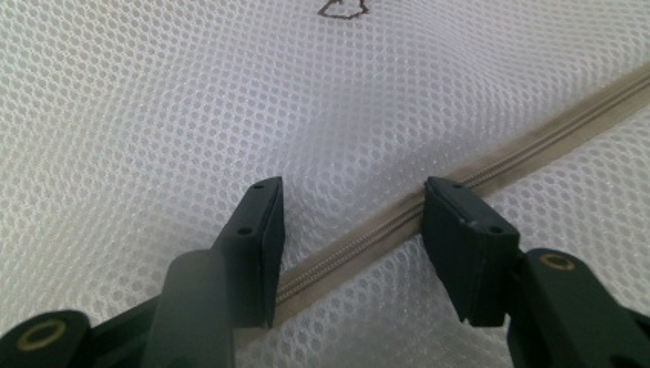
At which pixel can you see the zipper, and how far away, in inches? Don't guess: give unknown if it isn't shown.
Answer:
(368, 233), 4in
